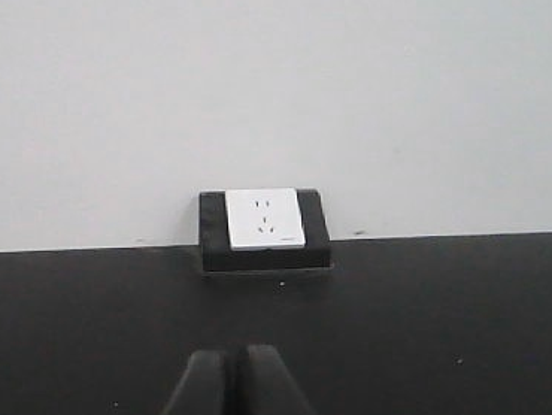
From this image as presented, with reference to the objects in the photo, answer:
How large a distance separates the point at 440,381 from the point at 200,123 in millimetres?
410

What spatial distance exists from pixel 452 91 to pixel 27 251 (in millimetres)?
545

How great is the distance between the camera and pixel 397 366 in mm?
633

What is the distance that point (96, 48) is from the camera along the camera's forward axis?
2.663ft

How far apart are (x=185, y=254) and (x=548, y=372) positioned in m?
0.419

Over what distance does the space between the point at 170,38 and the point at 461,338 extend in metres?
0.444

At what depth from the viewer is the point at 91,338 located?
0.668 metres

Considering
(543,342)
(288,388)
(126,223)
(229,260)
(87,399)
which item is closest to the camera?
(288,388)

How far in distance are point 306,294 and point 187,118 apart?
0.829 feet

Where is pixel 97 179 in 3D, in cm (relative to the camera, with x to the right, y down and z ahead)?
(-21.2, -3.3, 86.1)

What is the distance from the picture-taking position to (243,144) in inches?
34.38

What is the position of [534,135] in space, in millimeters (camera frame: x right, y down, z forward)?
(316, -88, 923)

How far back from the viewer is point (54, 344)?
657 mm

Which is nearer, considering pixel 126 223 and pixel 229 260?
pixel 229 260

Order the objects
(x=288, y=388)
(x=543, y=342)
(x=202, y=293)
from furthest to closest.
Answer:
(x=202, y=293) > (x=543, y=342) > (x=288, y=388)

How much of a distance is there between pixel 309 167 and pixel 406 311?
0.773 ft

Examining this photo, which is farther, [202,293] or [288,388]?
[202,293]

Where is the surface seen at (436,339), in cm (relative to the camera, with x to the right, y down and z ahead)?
(14.7, 12.1, 68.3)

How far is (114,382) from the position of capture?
0.599 metres

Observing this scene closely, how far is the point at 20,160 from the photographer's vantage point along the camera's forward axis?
83.9cm

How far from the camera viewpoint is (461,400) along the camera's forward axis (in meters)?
0.586

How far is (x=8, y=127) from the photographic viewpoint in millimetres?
825
